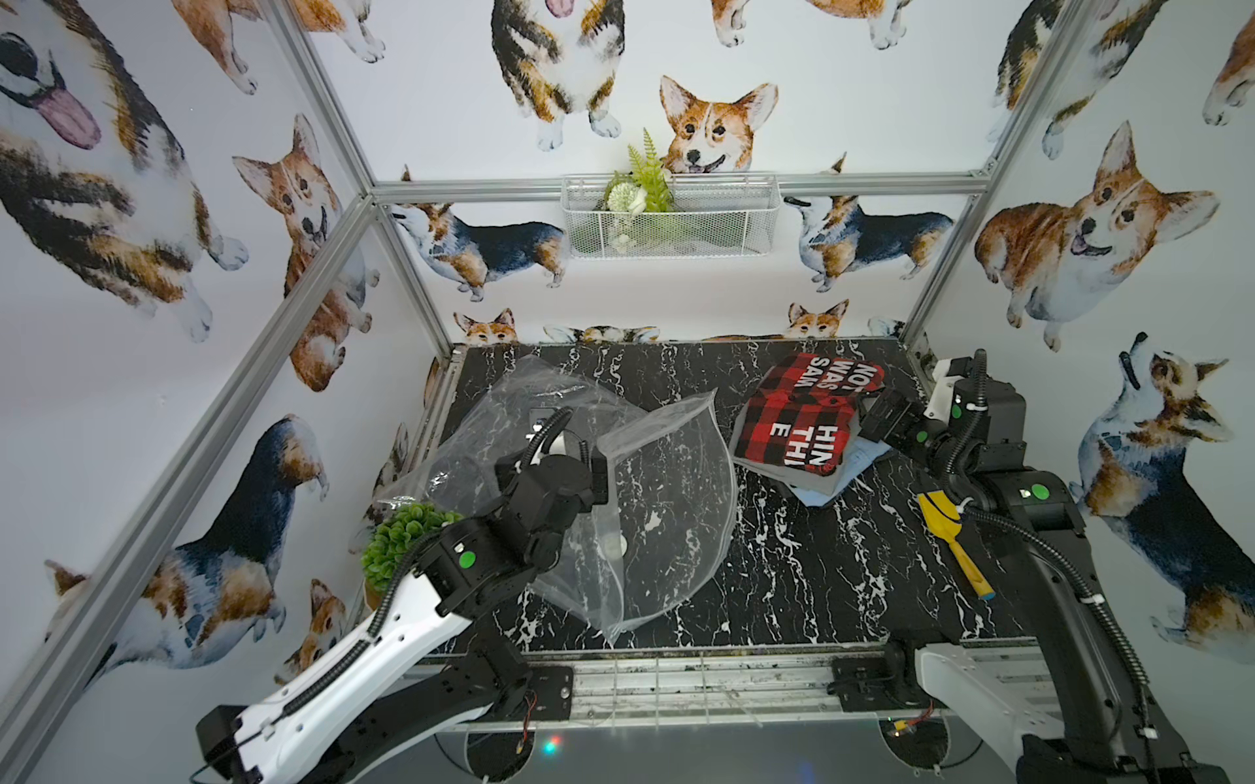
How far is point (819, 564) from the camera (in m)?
0.884
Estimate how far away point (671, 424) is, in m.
0.778
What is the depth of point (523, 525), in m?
0.481
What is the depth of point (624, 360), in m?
1.220
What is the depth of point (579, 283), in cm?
115.0
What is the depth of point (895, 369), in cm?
119.6
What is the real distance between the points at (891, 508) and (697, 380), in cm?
49.1
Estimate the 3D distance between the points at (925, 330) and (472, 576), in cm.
118.9
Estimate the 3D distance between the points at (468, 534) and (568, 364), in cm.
75.5
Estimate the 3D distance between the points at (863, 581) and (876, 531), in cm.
10.6
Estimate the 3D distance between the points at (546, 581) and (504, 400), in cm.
45.1
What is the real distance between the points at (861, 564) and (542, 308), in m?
0.884
